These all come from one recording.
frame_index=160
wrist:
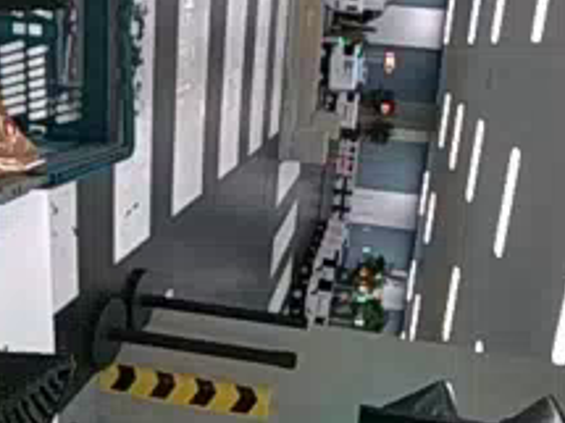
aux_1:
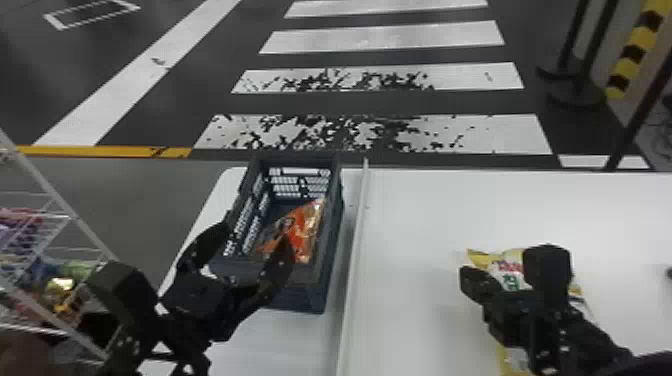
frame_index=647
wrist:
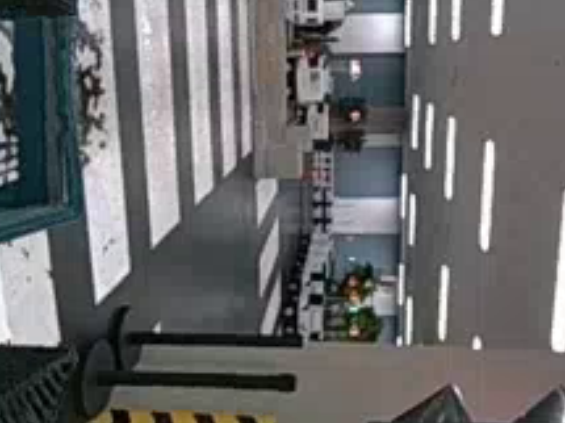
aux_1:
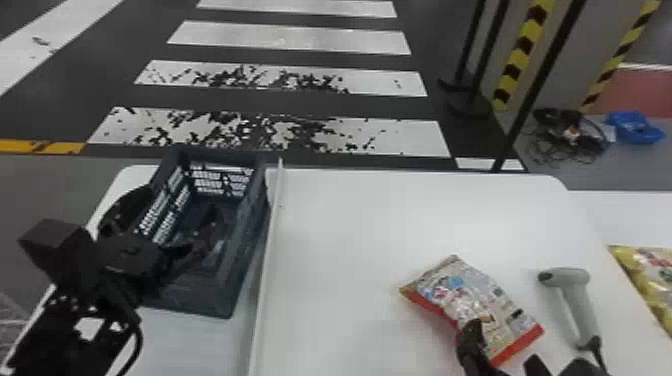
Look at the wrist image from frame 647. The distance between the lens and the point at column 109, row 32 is 259 cm.
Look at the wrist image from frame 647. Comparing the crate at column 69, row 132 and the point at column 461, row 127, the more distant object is the point at column 461, row 127.
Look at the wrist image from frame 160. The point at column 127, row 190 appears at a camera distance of 269 cm.
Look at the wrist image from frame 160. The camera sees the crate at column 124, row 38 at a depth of 46 cm.
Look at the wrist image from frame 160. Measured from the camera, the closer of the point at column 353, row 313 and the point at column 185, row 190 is the point at column 185, row 190.
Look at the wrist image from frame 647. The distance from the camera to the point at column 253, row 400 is 263 cm.
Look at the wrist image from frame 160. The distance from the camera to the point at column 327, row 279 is 1023 cm.
